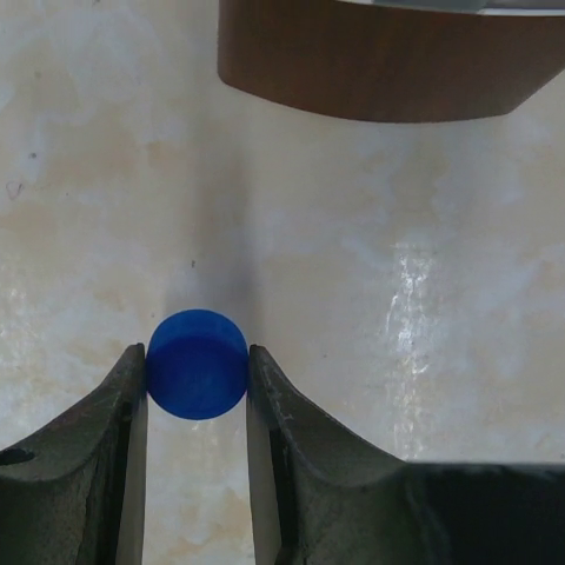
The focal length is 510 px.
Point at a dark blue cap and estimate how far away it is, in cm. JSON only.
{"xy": [195, 353], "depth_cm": 13.3}
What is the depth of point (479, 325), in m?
0.167
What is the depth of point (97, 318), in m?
0.181
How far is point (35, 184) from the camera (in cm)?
17.5
